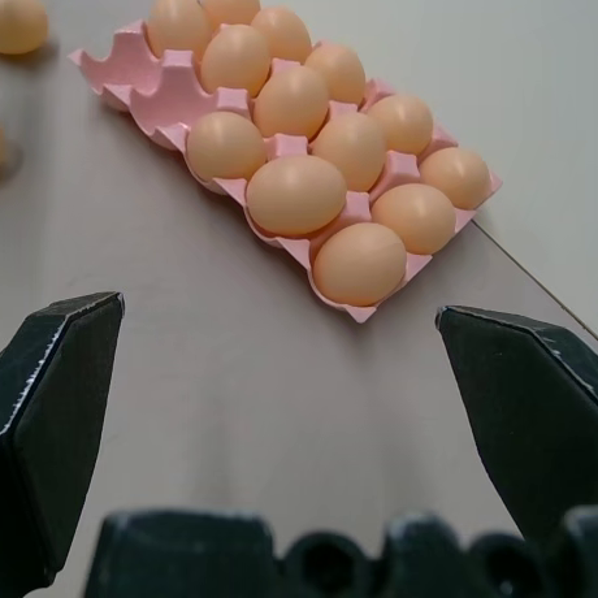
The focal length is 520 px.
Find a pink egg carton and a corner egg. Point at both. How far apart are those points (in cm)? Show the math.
Pink egg carton: pixel (161, 91), depth ~ 30.4 cm
Corner egg: pixel (360, 263), depth ~ 24.1 cm
Offset in the image plane ~ 14.7 cm
Depth offset = 30.4 - 24.1 = 6.3 cm
Distance = sqrt(offset in the image plane**2 + depth offset**2) = sqrt(14.7**2 + 6.3**2) = 16.0 cm
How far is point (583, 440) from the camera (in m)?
0.063
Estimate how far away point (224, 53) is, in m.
0.294
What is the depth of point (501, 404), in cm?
8.1
